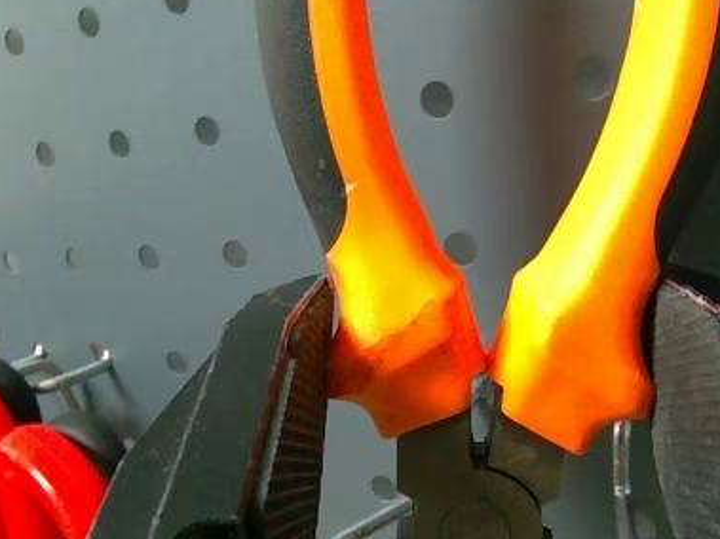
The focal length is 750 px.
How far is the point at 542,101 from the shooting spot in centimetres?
10.7

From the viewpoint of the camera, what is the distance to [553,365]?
0.083 meters

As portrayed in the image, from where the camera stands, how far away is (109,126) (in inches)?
5.88

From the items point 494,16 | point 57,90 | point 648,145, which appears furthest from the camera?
point 57,90

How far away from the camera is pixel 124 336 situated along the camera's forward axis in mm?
169

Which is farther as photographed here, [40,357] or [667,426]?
[40,357]

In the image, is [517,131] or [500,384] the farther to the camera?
[517,131]

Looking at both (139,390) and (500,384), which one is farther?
(139,390)

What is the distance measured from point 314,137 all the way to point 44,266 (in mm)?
115

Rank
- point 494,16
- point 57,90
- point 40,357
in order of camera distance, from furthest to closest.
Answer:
1. point 40,357
2. point 57,90
3. point 494,16

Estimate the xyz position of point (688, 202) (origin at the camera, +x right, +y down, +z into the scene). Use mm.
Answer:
(37, -8, 82)

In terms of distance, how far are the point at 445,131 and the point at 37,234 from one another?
10.3 cm

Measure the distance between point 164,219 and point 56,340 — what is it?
0.054 m

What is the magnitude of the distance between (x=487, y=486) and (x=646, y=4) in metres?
0.060

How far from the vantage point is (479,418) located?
0.302 ft

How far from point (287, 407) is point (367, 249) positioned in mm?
21

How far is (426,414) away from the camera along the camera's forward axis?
90 millimetres

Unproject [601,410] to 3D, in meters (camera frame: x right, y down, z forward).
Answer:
(0.028, 0.017, 0.086)

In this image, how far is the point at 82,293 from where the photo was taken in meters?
0.171

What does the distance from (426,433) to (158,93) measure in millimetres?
85

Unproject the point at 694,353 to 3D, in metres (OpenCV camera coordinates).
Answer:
(0.035, 0.009, 0.077)

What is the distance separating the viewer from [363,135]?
0.081 meters

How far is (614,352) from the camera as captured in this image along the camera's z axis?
0.274 ft
